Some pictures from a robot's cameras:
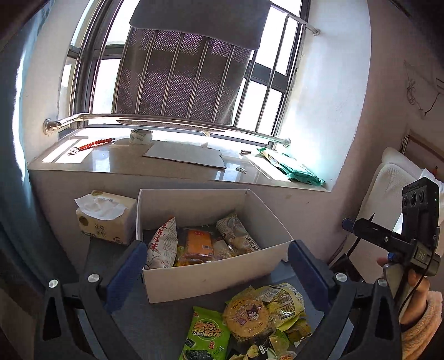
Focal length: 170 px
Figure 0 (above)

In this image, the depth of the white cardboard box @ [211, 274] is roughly 24.8 centimeters.
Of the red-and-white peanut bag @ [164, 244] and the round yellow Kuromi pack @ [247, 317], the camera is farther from the red-and-white peanut bag.
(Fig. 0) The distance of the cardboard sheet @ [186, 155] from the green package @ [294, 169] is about 44.6 centimeters.
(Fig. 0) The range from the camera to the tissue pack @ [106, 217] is 28.3 centimeters.
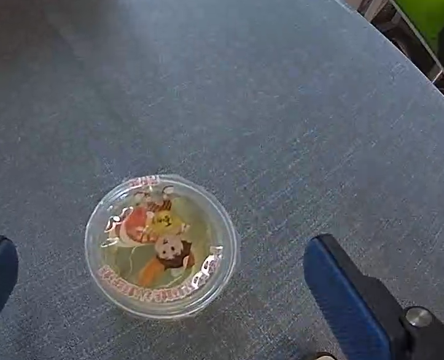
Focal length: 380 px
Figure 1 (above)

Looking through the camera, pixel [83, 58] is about 17.8 centimeters away.
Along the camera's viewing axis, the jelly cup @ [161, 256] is 11.2 centimeters out.
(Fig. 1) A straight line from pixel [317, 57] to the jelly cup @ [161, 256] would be 17.0 centimeters long.
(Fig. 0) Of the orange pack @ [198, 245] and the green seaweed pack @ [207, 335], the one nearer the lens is the green seaweed pack.
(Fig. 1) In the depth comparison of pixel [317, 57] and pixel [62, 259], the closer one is pixel [62, 259].
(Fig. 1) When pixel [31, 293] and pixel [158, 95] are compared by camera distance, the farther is pixel [158, 95].
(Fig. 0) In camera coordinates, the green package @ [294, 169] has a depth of 67.2 centimeters.
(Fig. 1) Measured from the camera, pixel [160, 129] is 16.9 centimeters away.
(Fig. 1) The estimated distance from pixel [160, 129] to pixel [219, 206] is 6.0 centimeters.
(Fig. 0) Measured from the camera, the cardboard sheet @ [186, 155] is 58.6 centimeters away.
